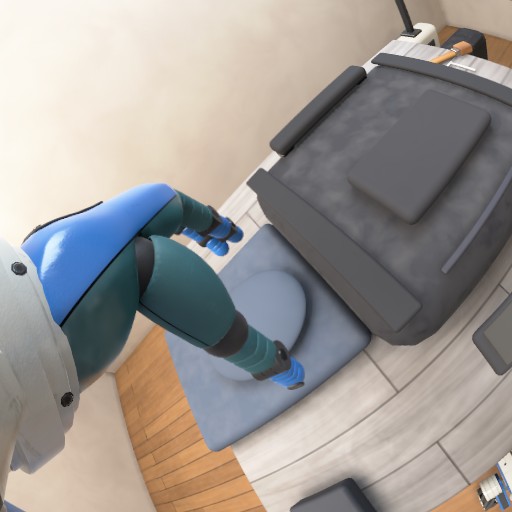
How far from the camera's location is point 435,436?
0.958 feet

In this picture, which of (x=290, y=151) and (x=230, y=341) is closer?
(x=230, y=341)

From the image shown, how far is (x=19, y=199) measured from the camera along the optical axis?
3.263 feet

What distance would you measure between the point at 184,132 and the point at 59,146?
0.672 m

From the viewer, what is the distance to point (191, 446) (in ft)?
4.604

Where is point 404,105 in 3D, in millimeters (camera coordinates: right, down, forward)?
(282, -286, 391)

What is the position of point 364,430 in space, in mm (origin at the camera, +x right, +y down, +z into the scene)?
(191, 307, 369)

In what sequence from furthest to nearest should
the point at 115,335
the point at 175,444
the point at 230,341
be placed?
the point at 175,444 > the point at 230,341 > the point at 115,335

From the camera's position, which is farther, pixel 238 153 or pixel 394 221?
pixel 238 153

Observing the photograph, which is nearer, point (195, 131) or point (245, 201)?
point (245, 201)

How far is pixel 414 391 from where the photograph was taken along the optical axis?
349mm

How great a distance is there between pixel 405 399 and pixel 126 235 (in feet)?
1.556

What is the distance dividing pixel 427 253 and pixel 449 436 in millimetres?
312

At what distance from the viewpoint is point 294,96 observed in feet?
4.631

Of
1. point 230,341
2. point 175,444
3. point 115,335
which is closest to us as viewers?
point 115,335

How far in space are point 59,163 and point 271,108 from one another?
1.223 metres

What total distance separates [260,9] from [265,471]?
1.841 meters

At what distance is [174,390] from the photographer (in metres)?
1.678

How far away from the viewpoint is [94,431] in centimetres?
156.7

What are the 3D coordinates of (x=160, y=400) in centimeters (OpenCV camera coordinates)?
(-72.8, 110.2, 172.2)

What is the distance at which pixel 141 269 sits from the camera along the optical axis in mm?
78

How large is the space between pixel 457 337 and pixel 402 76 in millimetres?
529

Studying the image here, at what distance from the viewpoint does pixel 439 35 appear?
1394 millimetres
